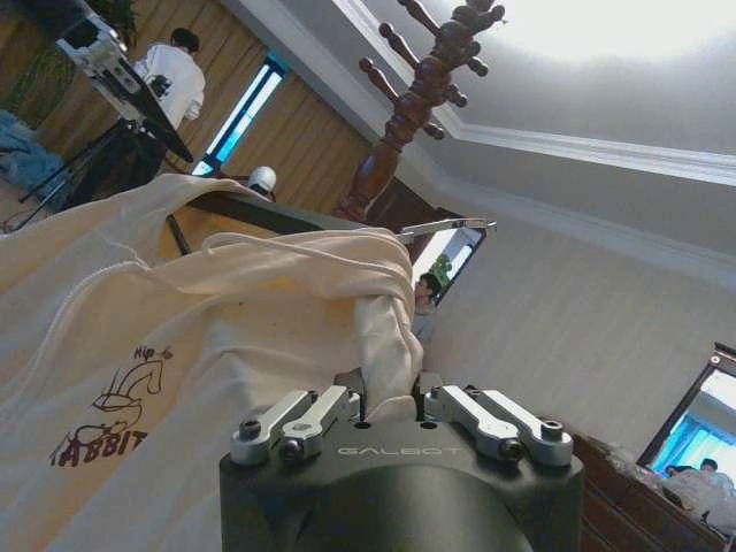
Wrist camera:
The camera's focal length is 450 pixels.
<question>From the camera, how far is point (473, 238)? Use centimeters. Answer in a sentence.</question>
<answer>Along the camera's viewing axis, point (473, 238) is 493.0cm out.</answer>
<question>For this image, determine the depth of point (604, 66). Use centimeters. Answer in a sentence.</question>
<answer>The estimated depth of point (604, 66) from the camera is 240.3cm.</answer>
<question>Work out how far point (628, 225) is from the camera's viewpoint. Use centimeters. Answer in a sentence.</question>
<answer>Along the camera's viewing axis, point (628, 225) is 365.6cm out.</answer>
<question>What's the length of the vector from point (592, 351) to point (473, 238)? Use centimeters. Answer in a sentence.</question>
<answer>The Euclidean distance from point (592, 351) to point (473, 238) measures 182.8cm.</answer>
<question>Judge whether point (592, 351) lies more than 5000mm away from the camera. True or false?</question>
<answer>false</answer>
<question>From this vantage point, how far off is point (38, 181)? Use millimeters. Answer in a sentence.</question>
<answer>From where the picture was taken, point (38, 181) is about 3299mm away.</answer>
